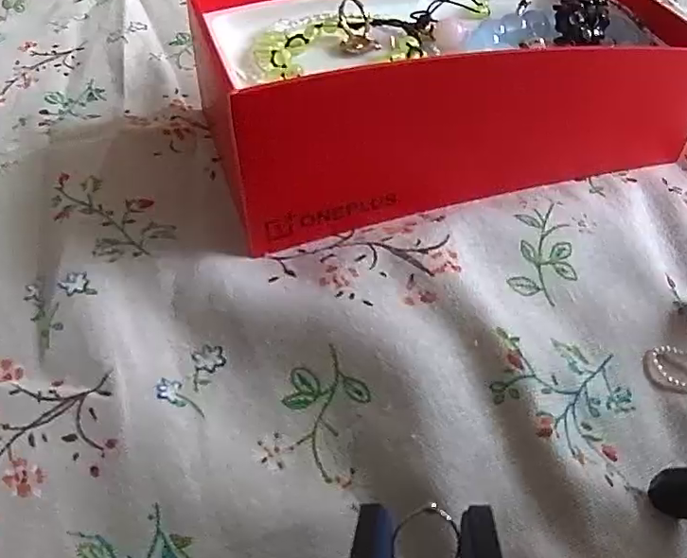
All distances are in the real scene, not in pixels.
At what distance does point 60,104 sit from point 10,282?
10.1 centimetres

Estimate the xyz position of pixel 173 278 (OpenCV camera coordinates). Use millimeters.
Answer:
(-49, -1, 165)

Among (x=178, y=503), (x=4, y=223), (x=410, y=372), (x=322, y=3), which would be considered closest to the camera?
(x=178, y=503)

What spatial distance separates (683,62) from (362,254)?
131mm

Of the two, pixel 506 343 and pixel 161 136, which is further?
pixel 161 136

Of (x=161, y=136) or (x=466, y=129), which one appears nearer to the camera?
(x=466, y=129)

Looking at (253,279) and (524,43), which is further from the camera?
(524,43)

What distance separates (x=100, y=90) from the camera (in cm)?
23.2

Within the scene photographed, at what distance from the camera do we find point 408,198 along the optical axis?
6.97 inches

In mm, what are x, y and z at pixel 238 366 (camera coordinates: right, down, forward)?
(-27, 22, 148)

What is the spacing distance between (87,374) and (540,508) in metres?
0.121

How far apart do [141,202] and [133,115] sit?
0.053 meters

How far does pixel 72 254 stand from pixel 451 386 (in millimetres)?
120

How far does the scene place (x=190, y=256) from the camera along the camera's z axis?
170mm

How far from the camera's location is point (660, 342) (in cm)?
15.6

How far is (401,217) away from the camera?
182 mm

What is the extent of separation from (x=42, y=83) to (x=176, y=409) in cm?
18.8

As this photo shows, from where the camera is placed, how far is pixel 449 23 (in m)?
0.190

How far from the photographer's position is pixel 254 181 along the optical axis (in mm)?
153

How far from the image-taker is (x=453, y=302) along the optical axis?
6.26 inches

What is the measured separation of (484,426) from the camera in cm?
13.7

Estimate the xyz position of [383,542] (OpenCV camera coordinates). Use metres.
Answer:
(0.007, 0.048, 0.099)

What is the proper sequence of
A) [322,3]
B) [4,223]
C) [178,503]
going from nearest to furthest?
1. [178,503]
2. [4,223]
3. [322,3]
